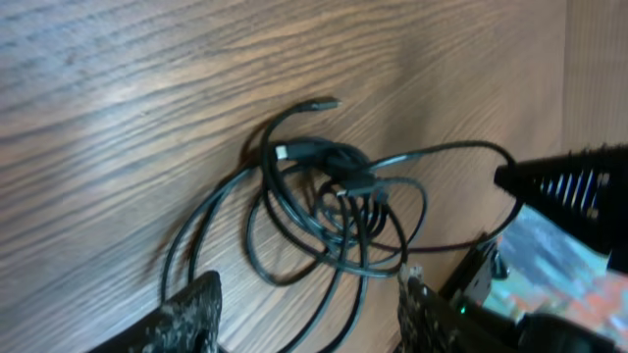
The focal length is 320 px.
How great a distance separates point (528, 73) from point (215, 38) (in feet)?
1.771

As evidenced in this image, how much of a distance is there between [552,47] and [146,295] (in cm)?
73.8

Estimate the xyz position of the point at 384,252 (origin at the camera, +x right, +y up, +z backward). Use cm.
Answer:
(7.2, -7.8, -33.2)

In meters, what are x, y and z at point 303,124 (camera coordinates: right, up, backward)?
(-0.008, 0.040, -0.239)

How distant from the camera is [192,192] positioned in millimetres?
193

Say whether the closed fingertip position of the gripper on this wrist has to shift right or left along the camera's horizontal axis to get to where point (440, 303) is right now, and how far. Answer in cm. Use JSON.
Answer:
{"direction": "right", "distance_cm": 3.0}

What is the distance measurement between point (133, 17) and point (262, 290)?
19.1 cm

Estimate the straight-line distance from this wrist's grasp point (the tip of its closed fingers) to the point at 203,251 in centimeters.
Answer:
12.9

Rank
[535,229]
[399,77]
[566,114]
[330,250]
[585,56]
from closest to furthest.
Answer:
[330,250]
[399,77]
[585,56]
[566,114]
[535,229]

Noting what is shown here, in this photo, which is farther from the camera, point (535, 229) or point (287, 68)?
point (535, 229)

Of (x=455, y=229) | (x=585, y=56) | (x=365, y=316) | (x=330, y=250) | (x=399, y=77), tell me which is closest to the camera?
(x=330, y=250)

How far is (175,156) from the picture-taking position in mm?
183

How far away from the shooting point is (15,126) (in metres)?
0.137

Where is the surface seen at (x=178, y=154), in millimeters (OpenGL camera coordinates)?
(-79, 13, -184)

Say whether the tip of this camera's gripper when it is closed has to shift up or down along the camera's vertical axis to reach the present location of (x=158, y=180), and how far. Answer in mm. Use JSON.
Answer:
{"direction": "up", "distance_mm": 32}

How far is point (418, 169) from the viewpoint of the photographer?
0.352 meters

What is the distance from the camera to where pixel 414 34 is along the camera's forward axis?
31.0 centimetres

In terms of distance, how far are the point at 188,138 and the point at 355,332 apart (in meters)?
0.255

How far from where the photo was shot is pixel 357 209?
22.2cm

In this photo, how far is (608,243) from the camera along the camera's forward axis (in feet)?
0.602

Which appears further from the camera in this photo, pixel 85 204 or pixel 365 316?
pixel 365 316

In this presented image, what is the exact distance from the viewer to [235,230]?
8.48 inches

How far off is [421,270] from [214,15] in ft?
1.139

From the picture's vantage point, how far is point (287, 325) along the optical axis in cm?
26.0

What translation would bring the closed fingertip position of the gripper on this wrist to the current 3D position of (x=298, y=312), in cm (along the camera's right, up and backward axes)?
(-1.2, -7.9, -17.1)

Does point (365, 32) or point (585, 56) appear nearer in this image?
point (365, 32)

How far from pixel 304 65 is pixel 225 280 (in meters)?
0.162
